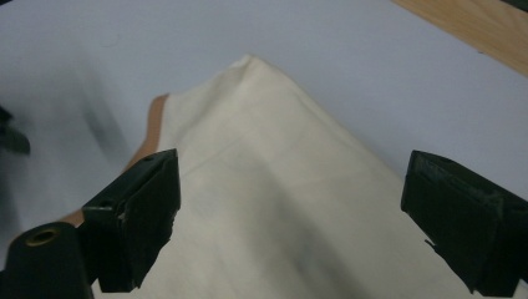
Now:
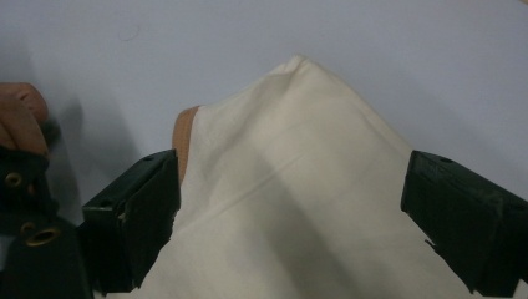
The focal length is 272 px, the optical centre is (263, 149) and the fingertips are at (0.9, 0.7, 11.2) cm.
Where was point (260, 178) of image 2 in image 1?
[219, 147]
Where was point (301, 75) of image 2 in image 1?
[252, 68]
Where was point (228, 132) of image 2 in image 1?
[193, 113]
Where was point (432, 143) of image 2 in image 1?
[361, 127]
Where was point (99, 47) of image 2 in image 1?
[82, 52]
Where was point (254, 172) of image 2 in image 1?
[214, 143]
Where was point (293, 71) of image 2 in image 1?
[245, 65]
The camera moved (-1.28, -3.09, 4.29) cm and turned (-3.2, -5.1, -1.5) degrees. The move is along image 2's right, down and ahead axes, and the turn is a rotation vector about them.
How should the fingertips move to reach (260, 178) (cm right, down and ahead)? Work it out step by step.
Same point in image 1: (219, 147)
Lens distortion: small
Corrected for the turn = (219, 147) rotated by (3.2, 5.1, 1.5) degrees = (244, 131)
Parallax in y = 131 - 178 = -47 px
Pixels from centre = 131 - 149 = -18 px
Depth = (focal length · move down - pixels from centre · move ahead) / parallax = (272 · (-3.09) - (-18) · 4.29) / (-47) = (-840.48 - (-77.22)) / (-47) = -763.26 / (-47) = 16.2 cm
Right of the camera = (x - centre x) · depth / focal length = (260 - 263) · 16.2 / 272 = -0.2 cm
Down from the camera = (y - centre y) · depth / focal length = (178 - 149) · 16.2 / 272 = 1.7 cm
Offset = (right, down, depth) - fingertips = (-0.2, 1.7, 16.2) - (0.9, 0.7, 11.2) = (-1.1, 1.0, 5.0) cm
Between the fingers? no
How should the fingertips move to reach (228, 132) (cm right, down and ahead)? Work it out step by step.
Same point in image 1: (193, 113)
Lens distortion: small
Corrected for the turn = (193, 113) rotated by (3.2, 5.1, 1.5) degrees = (219, 97)
Parallax in y = 97 - 132 = -35 px
Pixels from centre = 97 - 149 = -52 px
Depth = (focal length · move down - pixels from centre · move ahead) / parallax = (272 · (-3.09) - (-52) · 4.29) / (-35) = (-840.48 - (-223.08)) / (-35) = -617.4 / (-35) = 17.6 cm
Right of the camera = (x - centre x) · depth / focal length = (228 - 263) · 17.6 / 272 = -2.3 cm
Down from the camera = (y - centre y) · depth / focal length = (132 - 149) · 17.6 / 272 = -1.1 cm
Offset = (right, down, depth) - fingertips = (-2.3, -1.1, 17.6) - (0.9, 0.7, 11.2) = (-3.2, -1.8, 6.4) cm
Between the fingers? no
